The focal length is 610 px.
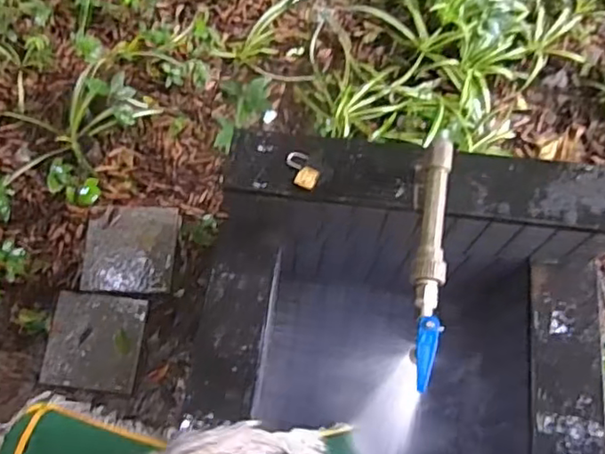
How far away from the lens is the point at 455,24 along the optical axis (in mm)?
1444

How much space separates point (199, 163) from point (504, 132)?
2.279ft

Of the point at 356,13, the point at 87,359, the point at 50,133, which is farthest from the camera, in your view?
the point at 356,13

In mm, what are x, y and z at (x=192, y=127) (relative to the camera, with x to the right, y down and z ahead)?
(-257, -232, 1403)

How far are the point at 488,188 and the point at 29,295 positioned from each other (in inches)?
37.23

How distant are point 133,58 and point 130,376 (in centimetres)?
72.5

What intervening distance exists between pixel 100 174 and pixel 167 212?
0.17 m

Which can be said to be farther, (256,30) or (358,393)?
(256,30)

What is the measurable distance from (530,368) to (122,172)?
91.7 centimetres

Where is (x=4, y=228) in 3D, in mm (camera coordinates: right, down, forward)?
(-643, 3, 1271)

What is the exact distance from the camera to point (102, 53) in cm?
141.4

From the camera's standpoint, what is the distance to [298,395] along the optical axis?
123.0cm

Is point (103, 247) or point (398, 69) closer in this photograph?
point (103, 247)

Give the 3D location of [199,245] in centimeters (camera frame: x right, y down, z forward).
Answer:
(-22.5, 4.0, 131.0)

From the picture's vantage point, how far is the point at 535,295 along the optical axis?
0.98 metres

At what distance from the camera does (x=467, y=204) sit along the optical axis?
0.88 metres

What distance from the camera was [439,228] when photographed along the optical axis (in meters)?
0.76

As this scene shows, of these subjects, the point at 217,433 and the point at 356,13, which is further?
the point at 356,13

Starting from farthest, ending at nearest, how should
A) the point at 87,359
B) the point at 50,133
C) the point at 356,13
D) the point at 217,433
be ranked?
1. the point at 356,13
2. the point at 50,133
3. the point at 87,359
4. the point at 217,433

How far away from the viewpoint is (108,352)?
1.23 m

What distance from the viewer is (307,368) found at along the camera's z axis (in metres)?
1.24

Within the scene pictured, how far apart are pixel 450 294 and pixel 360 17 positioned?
72.5 cm

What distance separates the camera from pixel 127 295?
1273 millimetres
